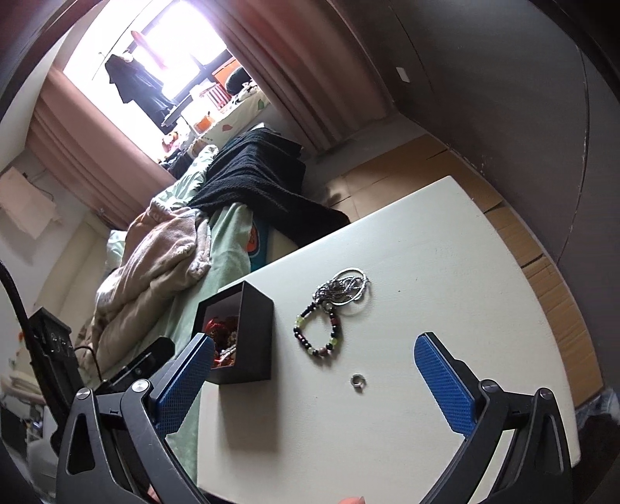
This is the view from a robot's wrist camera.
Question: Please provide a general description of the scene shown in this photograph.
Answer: A white table in a bedroom holds an open dark box, a beaded bracelet, a cluster of silver-coloured jewellery and a ring. Behind it are a bed with rumpled covers and a bright window framed by curtains. Two gripper fingers with blue pads extend into the lower part of the view.

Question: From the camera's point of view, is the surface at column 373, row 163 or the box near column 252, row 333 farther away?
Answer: The surface at column 373, row 163.

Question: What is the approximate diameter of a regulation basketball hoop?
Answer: A regulation basketball hoop has an inner diameter of approximately 45 centimetres, or 18 inches.

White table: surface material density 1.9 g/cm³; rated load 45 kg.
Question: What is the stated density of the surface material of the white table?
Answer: The stated density of the surface material is 1.9 g/cm³.

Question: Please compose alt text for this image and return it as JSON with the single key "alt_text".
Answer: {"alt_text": "Jewellery and an open dark box on a white table beside a bed, viewed from above a robotic gripper."}

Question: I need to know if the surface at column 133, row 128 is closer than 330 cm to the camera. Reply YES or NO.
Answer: YES.

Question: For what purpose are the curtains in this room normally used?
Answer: Blocking light and providing privacy

